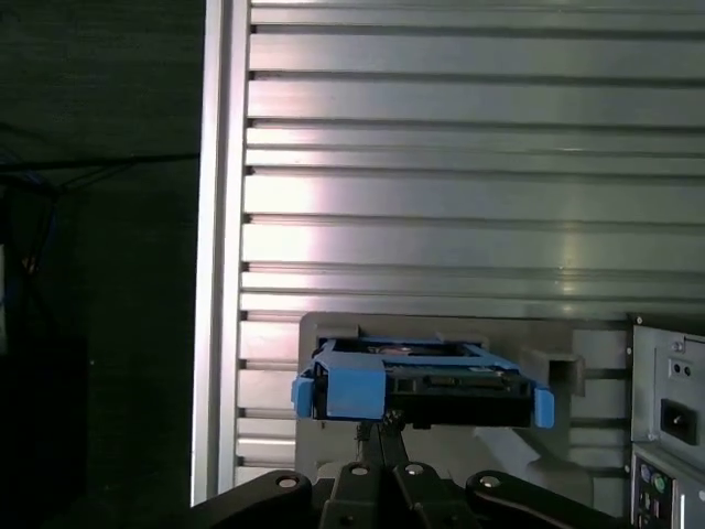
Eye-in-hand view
Q: When you look at this picture and think about how far things are from the camera, which would you say is nearer, the point at 551,468 or the point at 637,418?
A: The point at 551,468.
Q: When you look at this picture and think about how far things are from the camera, which would you say is nearer, the point at 469,358 or the point at 114,406?
A: The point at 469,358.
Q: When you look at this picture and think about how far things are from the camera, which would you say is nearer, the point at 136,122 or the point at 473,349?
A: The point at 473,349.
Q: Estimate the camera's range to the point at 143,104.
A: 119.8 centimeters.
